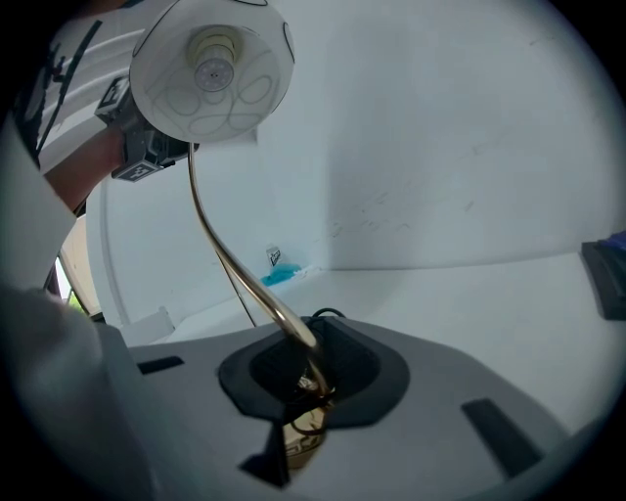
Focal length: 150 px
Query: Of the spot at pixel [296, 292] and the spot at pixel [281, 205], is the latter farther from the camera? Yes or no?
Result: yes
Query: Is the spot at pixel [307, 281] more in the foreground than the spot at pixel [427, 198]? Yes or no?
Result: no
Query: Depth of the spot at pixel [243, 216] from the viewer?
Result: 67.0 centimeters
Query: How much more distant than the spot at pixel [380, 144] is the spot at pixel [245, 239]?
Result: 40.2 centimeters
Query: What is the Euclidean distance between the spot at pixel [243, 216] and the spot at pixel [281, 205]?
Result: 19.5 centimeters
